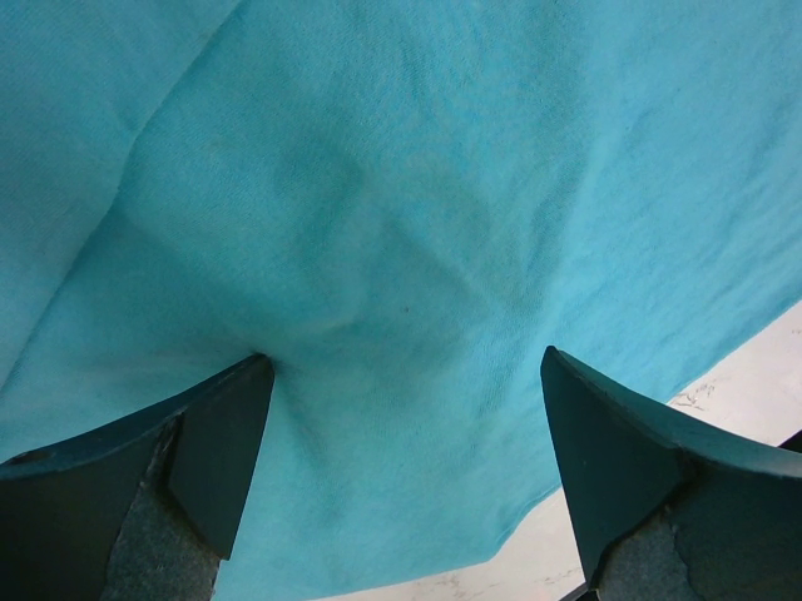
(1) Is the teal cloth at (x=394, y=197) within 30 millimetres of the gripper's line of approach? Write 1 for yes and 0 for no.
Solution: 0
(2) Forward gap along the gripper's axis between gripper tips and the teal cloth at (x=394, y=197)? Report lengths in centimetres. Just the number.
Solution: 2.8
